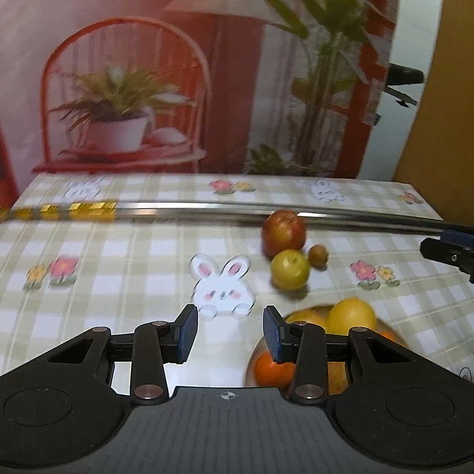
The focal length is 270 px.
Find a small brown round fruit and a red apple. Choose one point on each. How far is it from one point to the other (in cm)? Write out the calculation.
Small brown round fruit: at (318, 252), depth ~ 34.0 cm
Red apple: at (283, 229), depth ~ 32.6 cm
Gap in the image plane ~ 5.6 cm
Depth gap = 34.0 - 32.6 = 1.4 cm
Distance = sqrt(gap in the image plane**2 + depth gap**2) = sqrt(5.6**2 + 1.4**2) = 5.8 cm
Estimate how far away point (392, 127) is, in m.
0.885
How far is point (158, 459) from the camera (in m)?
0.038
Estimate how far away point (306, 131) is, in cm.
66.6
